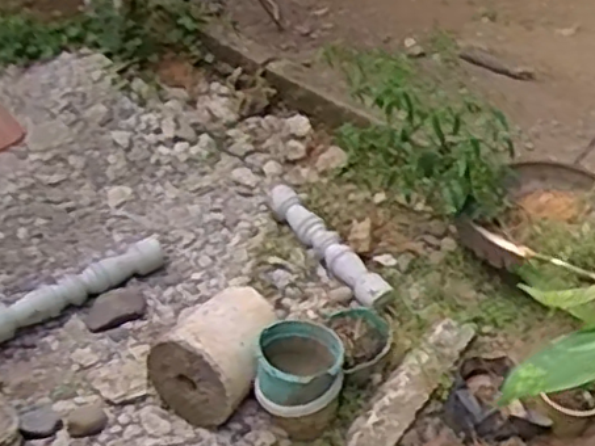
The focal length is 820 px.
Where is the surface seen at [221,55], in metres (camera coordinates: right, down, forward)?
(-0.230, -0.506, 2.469)

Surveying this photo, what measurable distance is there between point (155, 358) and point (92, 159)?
2.292 feet

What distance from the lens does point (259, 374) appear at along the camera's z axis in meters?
1.567

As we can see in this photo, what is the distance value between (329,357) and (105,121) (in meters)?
0.959

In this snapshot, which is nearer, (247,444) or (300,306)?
(247,444)

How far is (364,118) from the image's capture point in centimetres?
227.8

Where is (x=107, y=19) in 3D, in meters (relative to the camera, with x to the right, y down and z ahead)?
(-0.523, -0.561, 2.249)

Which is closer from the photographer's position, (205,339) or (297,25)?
(205,339)

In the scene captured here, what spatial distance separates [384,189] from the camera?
2.101 meters

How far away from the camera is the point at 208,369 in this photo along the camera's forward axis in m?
1.510

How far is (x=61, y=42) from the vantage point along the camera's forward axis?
2231 millimetres

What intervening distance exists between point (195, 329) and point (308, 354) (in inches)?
8.76

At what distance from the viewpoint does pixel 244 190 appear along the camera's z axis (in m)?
2.170

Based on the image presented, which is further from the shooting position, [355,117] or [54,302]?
[355,117]

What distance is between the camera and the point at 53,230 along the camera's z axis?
1.923 meters

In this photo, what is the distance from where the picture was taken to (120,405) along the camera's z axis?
5.390 feet

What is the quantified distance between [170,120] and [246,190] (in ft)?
0.974

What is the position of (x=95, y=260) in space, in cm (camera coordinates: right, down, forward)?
(-45.9, 8.5, 186.0)

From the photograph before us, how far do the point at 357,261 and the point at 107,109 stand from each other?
2.632 feet

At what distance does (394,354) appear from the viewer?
1.815 meters

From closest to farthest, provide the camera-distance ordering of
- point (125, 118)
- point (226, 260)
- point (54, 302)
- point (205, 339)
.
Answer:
point (205, 339) → point (54, 302) → point (226, 260) → point (125, 118)

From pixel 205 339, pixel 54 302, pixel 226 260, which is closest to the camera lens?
pixel 205 339

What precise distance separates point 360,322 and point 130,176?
0.774 meters
